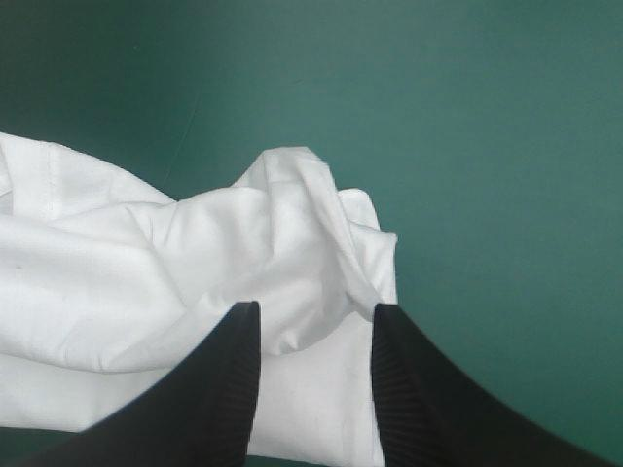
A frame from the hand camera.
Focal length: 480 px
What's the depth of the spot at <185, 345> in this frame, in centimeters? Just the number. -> 19.6
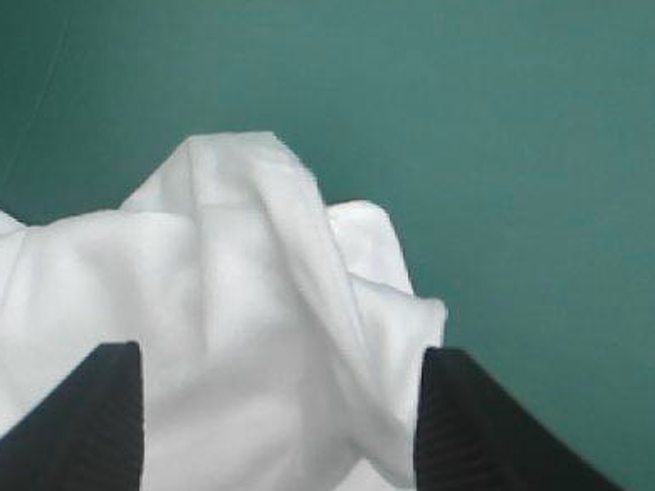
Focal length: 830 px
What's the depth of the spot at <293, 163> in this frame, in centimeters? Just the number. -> 16.6
